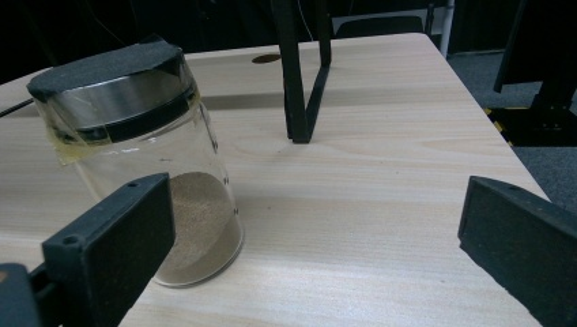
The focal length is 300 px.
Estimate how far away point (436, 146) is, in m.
0.221
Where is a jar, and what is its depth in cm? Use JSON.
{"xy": [123, 111], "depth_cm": 9.7}
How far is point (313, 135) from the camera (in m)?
0.257
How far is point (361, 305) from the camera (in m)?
0.131
